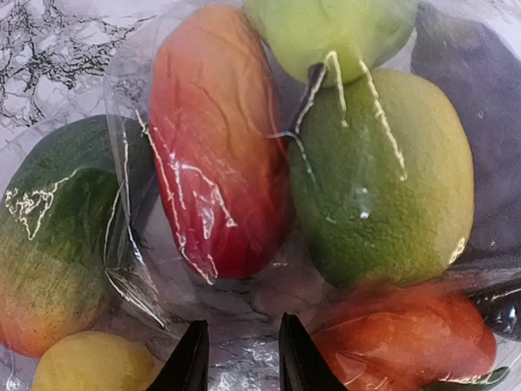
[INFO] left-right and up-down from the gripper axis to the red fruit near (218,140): 0.008 m to the left, then 0.058 m up.
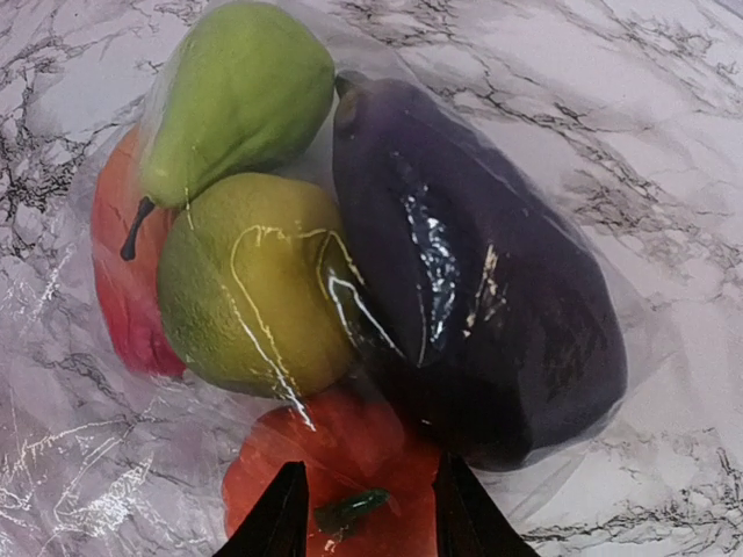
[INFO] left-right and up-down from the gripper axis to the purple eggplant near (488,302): 0.026 m to the right, then 0.043 m up.
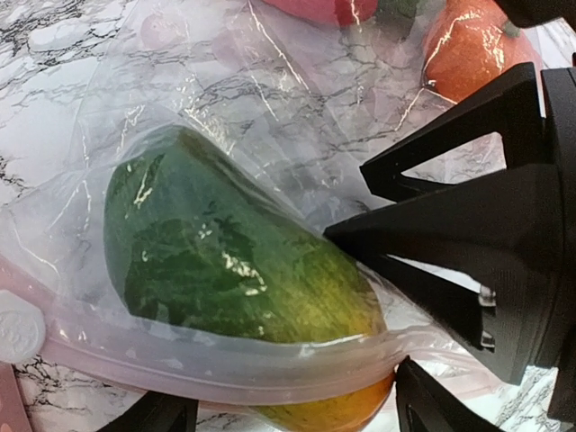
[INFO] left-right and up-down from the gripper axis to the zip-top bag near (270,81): 0.012 m to the left, then 0.093 m up.
